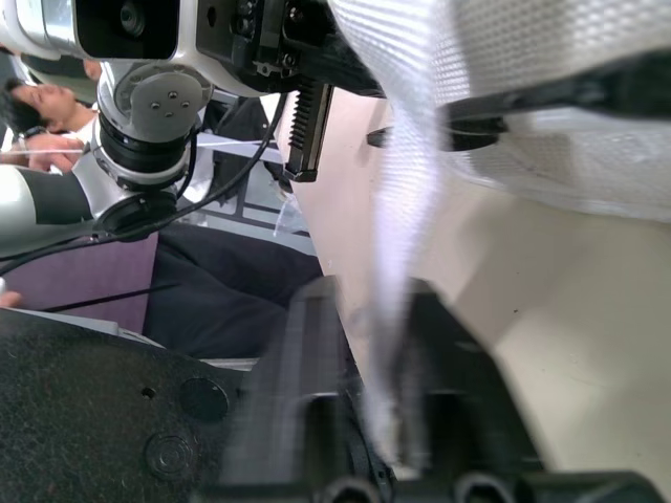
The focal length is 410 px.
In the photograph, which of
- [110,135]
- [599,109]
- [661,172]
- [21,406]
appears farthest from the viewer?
[110,135]

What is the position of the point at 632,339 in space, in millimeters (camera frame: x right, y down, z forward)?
(75, 21, 102)

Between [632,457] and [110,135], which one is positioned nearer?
[632,457]

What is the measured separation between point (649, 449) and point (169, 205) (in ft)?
1.01

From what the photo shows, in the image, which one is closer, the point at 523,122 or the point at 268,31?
the point at 523,122

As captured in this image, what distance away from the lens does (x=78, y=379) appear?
20.1 cm

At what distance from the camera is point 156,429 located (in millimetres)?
208

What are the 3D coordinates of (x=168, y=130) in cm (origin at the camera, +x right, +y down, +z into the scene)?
(-10.4, -7.9, 25.0)

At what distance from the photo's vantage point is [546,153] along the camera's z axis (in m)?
0.10

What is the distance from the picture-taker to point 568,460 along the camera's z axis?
0.352 feet

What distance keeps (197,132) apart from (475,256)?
218 millimetres

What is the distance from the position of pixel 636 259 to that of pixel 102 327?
0.26 metres

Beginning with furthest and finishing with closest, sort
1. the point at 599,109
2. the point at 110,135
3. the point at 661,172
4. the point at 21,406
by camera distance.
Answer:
the point at 110,135, the point at 21,406, the point at 661,172, the point at 599,109

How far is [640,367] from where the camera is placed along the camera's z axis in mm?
99

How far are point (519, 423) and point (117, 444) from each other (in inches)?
7.72

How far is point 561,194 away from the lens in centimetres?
11.7

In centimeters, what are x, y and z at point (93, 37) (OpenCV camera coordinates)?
(-6.9, -6.3, 11.3)

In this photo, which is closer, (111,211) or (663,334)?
(663,334)

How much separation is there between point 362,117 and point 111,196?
0.19 m

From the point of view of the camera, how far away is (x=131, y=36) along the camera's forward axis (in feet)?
0.40

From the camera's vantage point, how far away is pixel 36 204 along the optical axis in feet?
0.94

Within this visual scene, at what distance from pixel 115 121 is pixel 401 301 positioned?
9.02 inches

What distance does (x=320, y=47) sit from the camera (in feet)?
0.39
